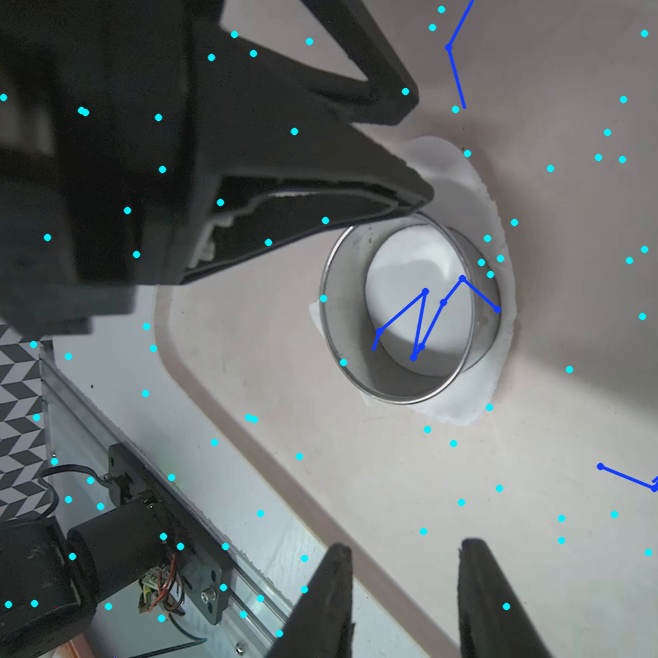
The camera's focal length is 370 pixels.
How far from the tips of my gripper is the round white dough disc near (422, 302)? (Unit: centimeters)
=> Roughly 9.5 centimeters
